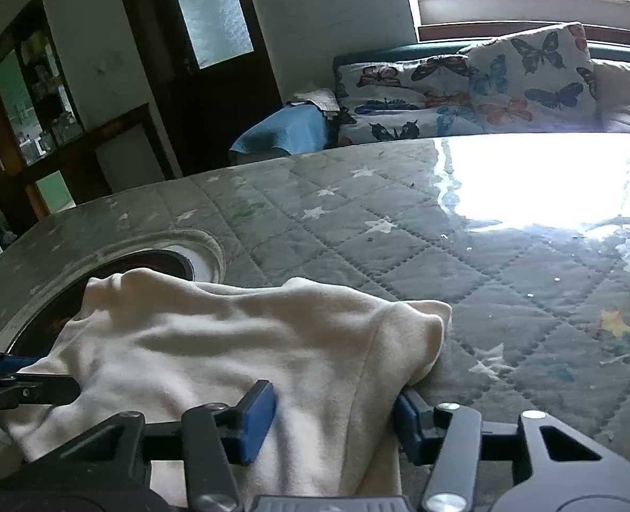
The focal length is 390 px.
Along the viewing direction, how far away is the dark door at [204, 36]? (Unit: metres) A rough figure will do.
Looks like 2.28 m.
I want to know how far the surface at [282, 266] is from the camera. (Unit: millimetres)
Its depth is about 289 mm.
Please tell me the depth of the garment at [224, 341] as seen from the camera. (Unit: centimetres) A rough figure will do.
Roughly 17 cm from the viewpoint.
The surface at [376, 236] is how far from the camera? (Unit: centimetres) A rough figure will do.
It's about 29 cm away.
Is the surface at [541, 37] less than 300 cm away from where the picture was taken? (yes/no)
yes
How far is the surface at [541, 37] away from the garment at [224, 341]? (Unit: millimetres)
About 1737 mm.
